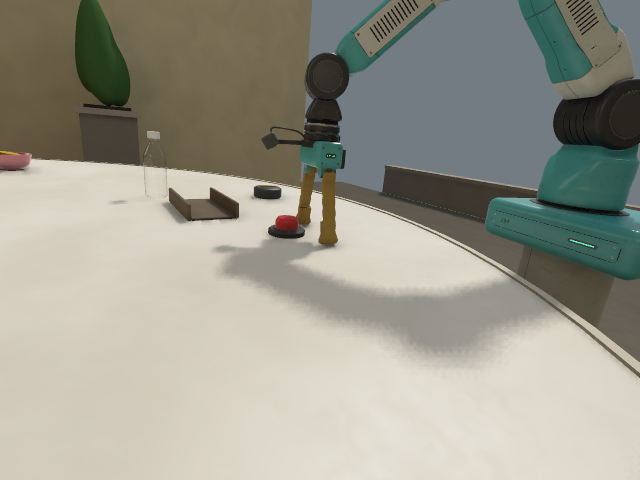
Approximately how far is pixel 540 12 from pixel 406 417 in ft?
2.246

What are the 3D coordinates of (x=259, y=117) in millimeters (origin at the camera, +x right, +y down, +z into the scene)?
(-788, -1596, 4583)

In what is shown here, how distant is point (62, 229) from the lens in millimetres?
586

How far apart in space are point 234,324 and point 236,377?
0.079 metres

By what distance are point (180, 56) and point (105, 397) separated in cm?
448.5

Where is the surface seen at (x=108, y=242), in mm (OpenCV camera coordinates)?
(-327, 4, 543)

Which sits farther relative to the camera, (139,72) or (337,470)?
(139,72)

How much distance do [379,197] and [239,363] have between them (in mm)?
5873

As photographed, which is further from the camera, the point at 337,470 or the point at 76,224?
the point at 76,224

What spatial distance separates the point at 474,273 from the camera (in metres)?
0.544

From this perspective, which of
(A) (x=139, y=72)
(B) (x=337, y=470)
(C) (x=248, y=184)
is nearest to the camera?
(B) (x=337, y=470)

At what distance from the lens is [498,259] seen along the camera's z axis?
315.3cm

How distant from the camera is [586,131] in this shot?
2.087 feet

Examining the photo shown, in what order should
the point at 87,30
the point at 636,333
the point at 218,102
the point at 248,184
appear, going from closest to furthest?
the point at 248,184, the point at 636,333, the point at 87,30, the point at 218,102

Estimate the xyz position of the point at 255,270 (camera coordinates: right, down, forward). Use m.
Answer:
(-0.089, 0.042, 0.484)

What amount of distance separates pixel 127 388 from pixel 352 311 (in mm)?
225

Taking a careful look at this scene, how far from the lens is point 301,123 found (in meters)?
4.921

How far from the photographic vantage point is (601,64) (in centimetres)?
58.9

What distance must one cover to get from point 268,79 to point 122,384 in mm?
4795

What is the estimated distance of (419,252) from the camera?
626 millimetres

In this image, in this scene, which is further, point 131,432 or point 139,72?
point 139,72

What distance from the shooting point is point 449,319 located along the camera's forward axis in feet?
1.290

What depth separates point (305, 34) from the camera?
15.069 ft
